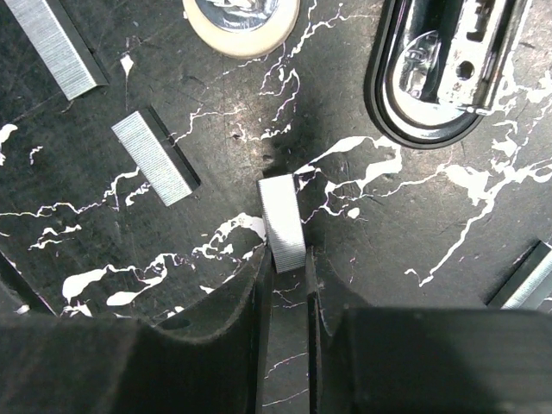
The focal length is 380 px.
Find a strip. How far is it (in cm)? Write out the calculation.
Pixel: (42, 17)
Edge pixels: (39, 53), (75, 29)
Size in pixels = √((75 − 39)² + (53 − 29)²) = 43 px
True size ≈ 1.4 cm
Distance from the camera = focal length × true size ÷ size in pixels = 380 × 1.4 ÷ 43 = 12.4 cm
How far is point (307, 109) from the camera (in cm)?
13.4
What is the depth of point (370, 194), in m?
0.144
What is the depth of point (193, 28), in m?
0.119
